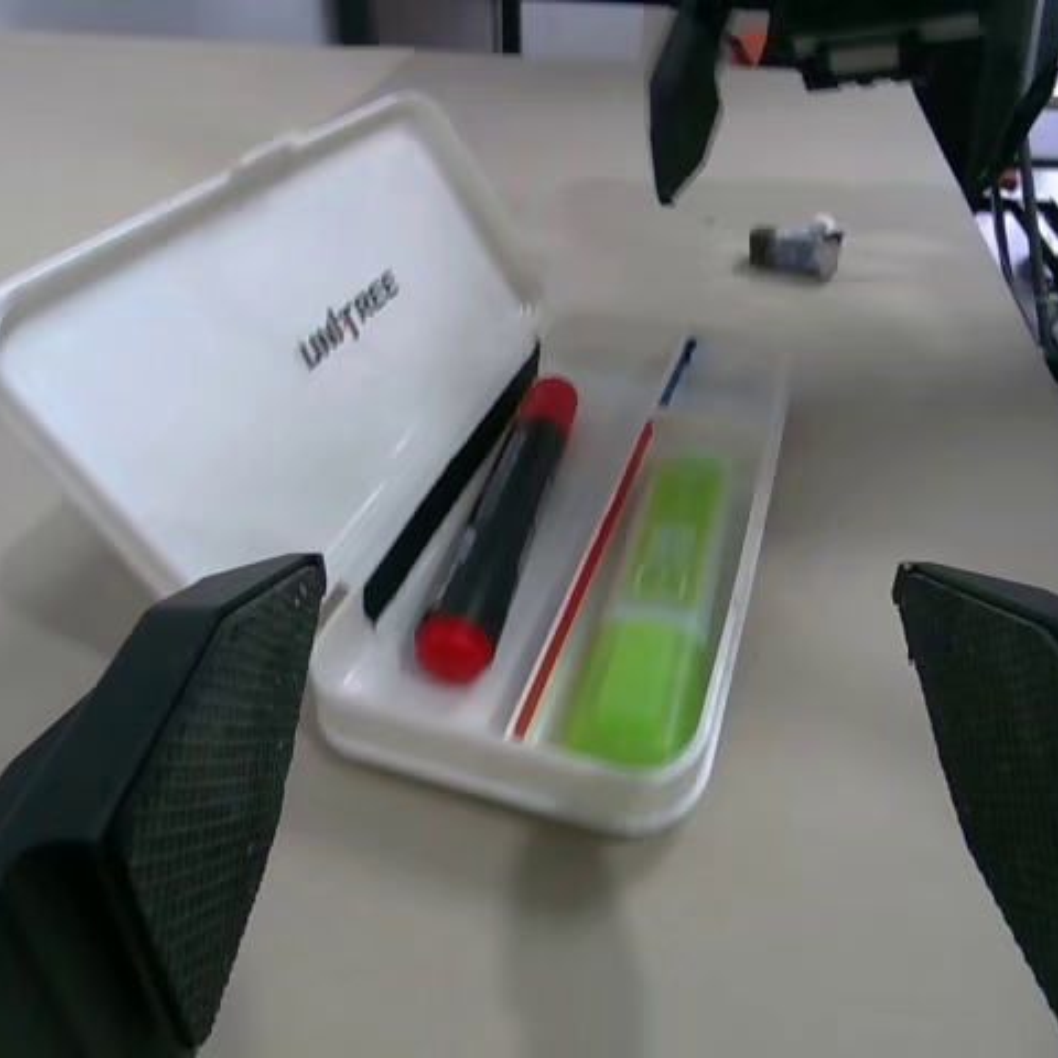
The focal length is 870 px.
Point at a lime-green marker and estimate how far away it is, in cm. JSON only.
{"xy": [635, 706], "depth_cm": 19.5}
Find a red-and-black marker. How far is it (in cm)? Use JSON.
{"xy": [459, 629], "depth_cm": 20.7}
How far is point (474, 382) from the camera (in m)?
0.27
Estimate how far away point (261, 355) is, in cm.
20.0
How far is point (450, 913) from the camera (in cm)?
16.4
